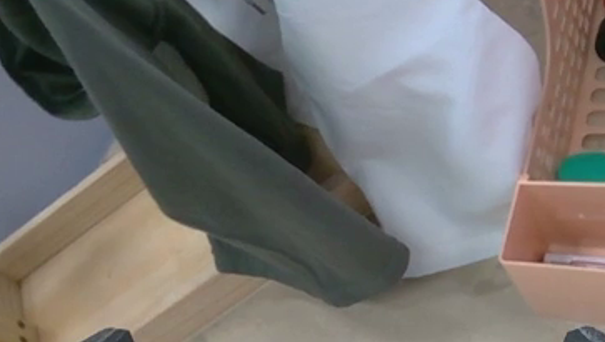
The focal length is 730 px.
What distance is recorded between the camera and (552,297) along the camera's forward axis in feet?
1.597

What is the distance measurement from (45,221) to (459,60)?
56.1 centimetres

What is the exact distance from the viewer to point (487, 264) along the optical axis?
0.572 m

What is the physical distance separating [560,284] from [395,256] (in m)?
0.117

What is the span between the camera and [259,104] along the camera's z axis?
62.2 centimetres

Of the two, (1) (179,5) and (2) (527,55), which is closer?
(2) (527,55)

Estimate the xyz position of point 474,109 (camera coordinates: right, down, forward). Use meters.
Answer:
(0.107, -0.038, 0.453)

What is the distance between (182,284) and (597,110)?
38.9 centimetres

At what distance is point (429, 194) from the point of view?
572mm

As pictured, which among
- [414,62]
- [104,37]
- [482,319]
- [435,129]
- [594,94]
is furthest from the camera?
[594,94]

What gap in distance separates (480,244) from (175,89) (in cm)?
29.2

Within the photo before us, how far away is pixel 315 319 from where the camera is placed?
2.048 ft

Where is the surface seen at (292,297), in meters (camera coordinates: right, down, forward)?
(-0.009, 0.115, 0.651)

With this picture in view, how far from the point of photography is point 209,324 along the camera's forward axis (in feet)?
2.213

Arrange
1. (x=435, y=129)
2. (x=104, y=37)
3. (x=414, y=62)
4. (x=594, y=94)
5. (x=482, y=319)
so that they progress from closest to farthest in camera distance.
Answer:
1. (x=104, y=37)
2. (x=414, y=62)
3. (x=435, y=129)
4. (x=482, y=319)
5. (x=594, y=94)

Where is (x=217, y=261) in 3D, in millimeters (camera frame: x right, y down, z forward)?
(-72, 78, 626)

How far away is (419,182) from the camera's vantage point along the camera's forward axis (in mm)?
568

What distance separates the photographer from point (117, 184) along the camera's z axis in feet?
2.709

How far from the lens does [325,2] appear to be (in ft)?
1.331

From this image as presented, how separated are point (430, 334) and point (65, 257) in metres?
0.463

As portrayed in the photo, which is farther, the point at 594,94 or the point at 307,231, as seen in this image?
the point at 594,94

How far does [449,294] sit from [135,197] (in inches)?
16.02

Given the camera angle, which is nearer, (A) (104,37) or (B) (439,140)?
(A) (104,37)
